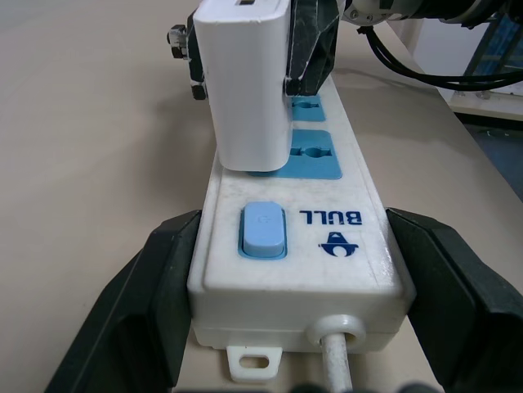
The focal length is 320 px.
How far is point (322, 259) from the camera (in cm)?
8.4
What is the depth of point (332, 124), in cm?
13.6
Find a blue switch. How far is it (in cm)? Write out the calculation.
Position in the image: (264, 223)
Opposite edges: (243, 230), (284, 230)
Size in pixels = 284 - 243 = 41 px
Actual size: about 1.1 cm
Depth = focal length * actual size / size in pixels = 320 * 1.1 / 41 = 8.6 cm
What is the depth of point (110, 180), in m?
0.15
